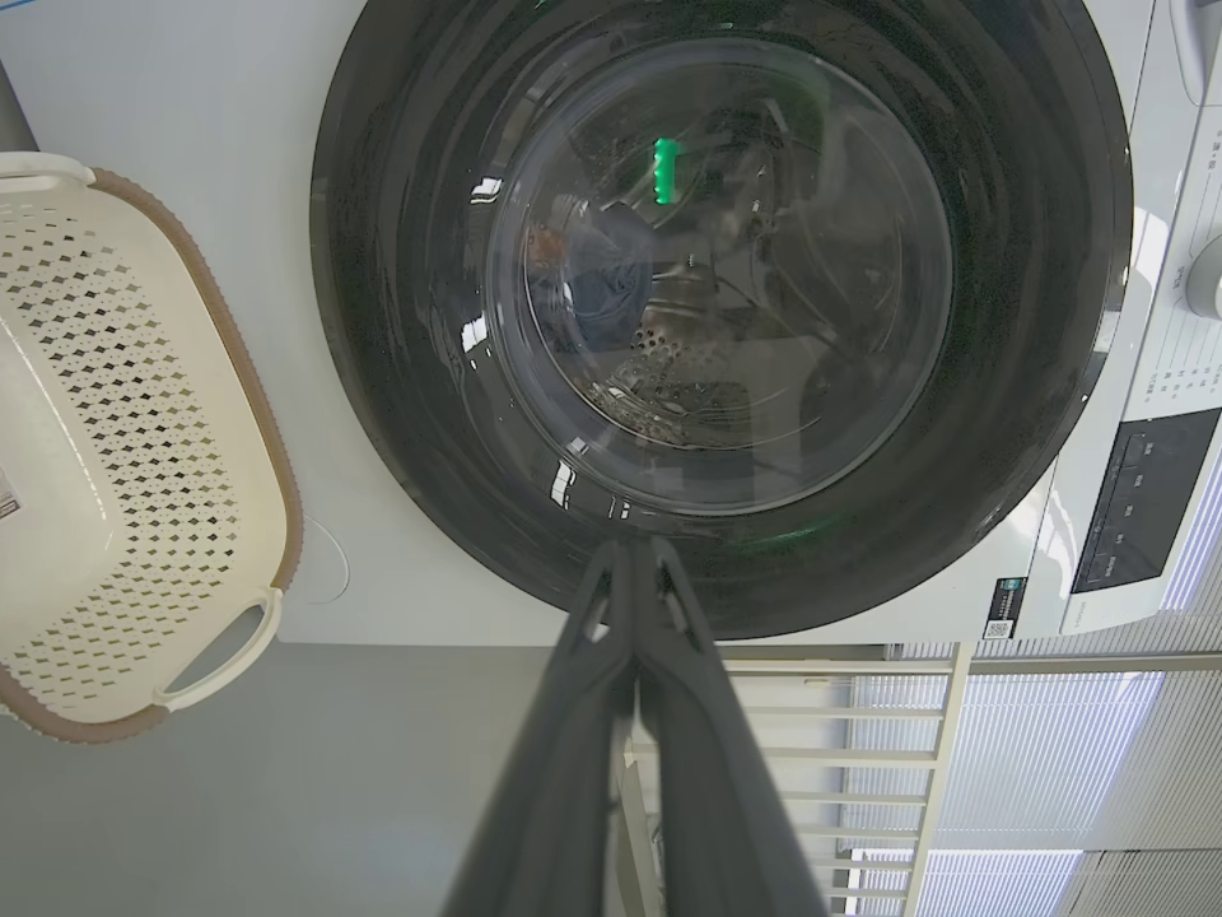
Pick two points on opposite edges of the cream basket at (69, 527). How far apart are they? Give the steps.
Physical size ≈ 28.0 cm
Edge pixels: (69, 159), (69, 739)
Apparent size = 739 - 159 = 580 px
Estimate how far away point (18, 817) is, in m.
0.363
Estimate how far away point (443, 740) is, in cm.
93.3
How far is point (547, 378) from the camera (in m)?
0.434
